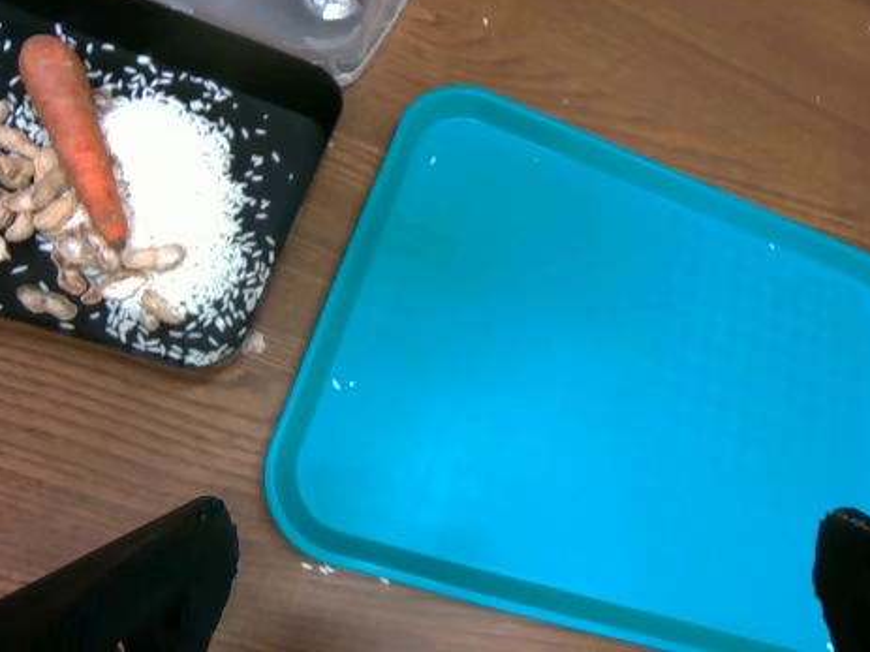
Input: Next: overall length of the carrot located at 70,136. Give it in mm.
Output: Maybe 119 mm.
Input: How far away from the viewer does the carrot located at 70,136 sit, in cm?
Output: Its depth is about 30.9 cm.
